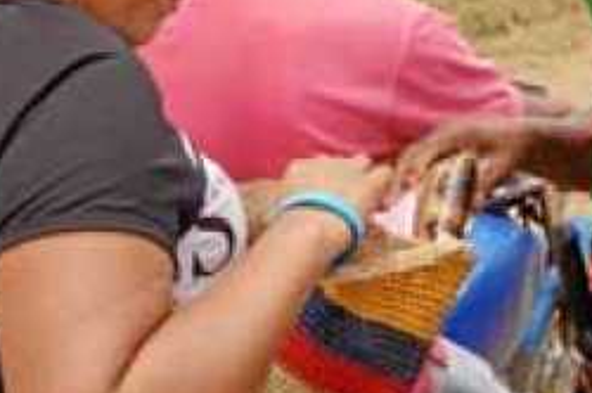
What's the actual width across the blue bracelet near <335, 211>? 0.2 feet.
The blue bracelet near <335, 211> is how far from the camera? 4.2 feet.
